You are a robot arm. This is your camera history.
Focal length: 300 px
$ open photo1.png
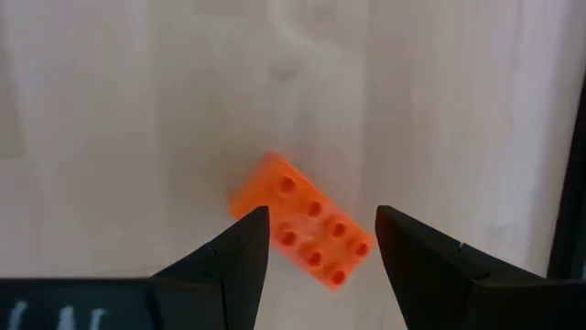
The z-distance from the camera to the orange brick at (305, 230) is 11.6 centimetres.
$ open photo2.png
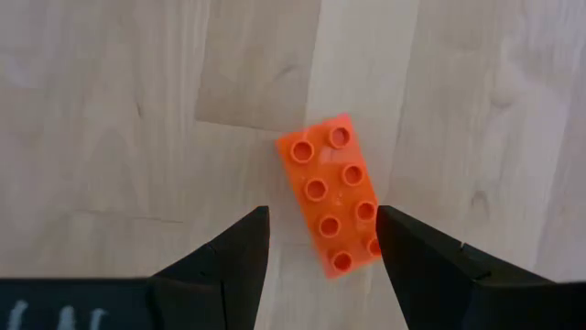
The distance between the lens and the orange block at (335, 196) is 12.4 centimetres.
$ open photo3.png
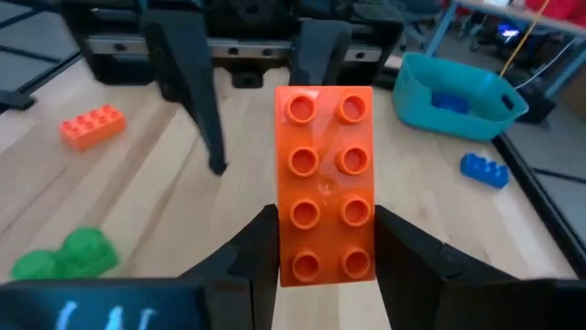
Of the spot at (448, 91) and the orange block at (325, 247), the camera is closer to the orange block at (325, 247).
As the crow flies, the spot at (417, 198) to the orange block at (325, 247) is 32.7 centimetres.
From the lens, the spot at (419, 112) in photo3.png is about 47.7 centimetres away.
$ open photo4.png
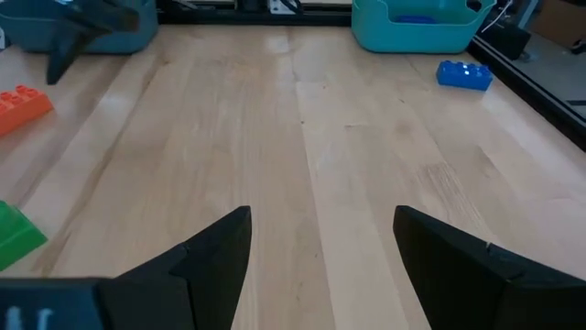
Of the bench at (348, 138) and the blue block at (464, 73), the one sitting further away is the blue block.
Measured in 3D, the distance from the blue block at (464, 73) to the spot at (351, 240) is 30.3 centimetres.
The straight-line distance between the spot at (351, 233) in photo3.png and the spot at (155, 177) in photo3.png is 28.6 centimetres.
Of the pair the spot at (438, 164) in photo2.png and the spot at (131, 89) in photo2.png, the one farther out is the spot at (438, 164) in photo2.png.
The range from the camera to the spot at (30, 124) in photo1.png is 10.0 centimetres.
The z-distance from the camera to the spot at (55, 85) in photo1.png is 10.0 centimetres.
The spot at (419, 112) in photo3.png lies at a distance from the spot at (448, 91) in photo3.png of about 14.7 centimetres.
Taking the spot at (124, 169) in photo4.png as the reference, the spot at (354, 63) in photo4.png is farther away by 17.1 centimetres.
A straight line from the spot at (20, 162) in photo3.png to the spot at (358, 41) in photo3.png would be 35.2 centimetres long.
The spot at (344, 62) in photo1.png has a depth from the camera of 13.0 centimetres.
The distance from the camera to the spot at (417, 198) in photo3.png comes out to 38.4 centimetres.
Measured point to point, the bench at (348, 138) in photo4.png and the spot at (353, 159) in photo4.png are 3.3 centimetres apart.
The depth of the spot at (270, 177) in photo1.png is 11.2 centimetres.
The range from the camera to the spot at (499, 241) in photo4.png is 22.4 centimetres.
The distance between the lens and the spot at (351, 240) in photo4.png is 21.9 centimetres.
